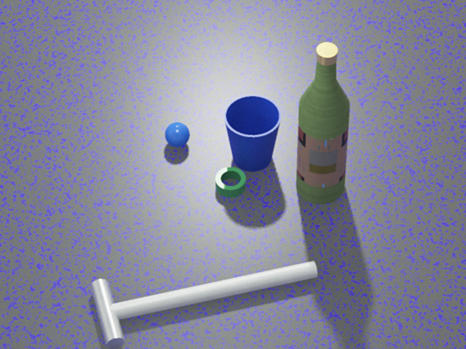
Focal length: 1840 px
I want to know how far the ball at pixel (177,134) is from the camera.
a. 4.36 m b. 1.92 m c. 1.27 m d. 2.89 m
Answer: d.
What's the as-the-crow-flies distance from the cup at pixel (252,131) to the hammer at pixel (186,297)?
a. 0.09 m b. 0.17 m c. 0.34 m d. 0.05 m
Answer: c.
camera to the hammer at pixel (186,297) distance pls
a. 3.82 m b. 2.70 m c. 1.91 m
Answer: b.
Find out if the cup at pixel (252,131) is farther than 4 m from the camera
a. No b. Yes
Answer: a.
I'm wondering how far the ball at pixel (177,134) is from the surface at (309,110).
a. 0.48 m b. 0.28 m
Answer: b.
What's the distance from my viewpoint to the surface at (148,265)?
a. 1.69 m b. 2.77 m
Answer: b.
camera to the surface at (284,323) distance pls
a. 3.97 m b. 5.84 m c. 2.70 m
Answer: c.
